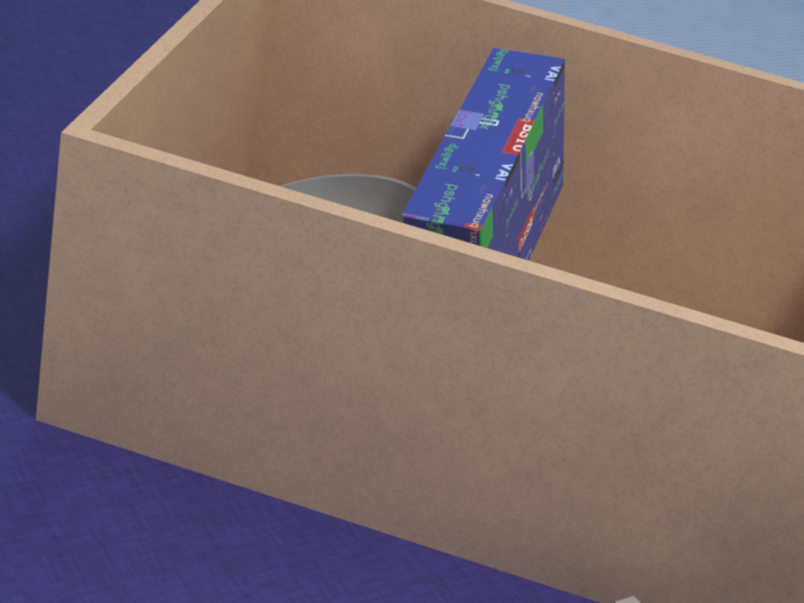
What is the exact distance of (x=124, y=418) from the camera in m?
0.929

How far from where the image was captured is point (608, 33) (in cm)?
107.1

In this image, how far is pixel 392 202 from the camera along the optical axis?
107.3cm

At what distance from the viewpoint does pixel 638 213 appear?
1.118 m

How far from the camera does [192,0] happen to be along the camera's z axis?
1415mm

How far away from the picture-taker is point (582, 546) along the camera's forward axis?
35.04 inches

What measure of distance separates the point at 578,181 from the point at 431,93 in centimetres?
10.5

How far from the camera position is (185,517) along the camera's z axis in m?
0.902

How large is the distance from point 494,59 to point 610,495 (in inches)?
11.44

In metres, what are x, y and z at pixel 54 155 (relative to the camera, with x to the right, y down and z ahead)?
(-0.224, -0.094, 1.176)

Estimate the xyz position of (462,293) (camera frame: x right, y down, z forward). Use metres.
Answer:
(0.028, -0.004, 0.838)

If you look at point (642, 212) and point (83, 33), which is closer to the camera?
point (642, 212)

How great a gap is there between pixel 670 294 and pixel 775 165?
111mm

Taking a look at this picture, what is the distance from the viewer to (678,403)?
836 millimetres

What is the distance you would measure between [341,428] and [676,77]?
1.060 ft

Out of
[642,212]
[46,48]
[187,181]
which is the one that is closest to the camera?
[187,181]

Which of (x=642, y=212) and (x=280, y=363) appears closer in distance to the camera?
(x=280, y=363)
